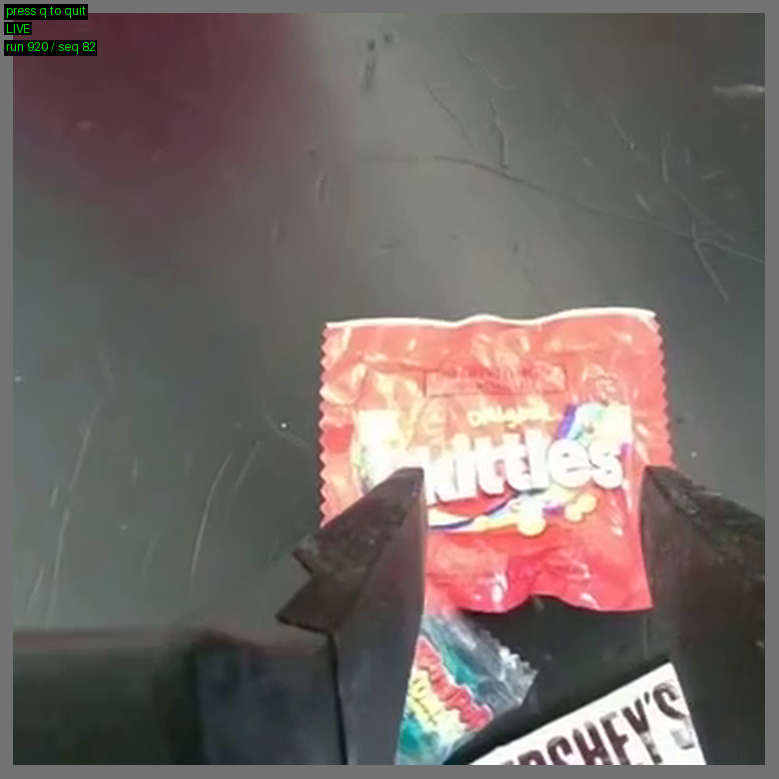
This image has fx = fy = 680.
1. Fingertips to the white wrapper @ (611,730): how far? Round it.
Estimated at 8cm.
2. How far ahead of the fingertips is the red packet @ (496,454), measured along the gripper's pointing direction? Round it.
5cm in the pointing direction.
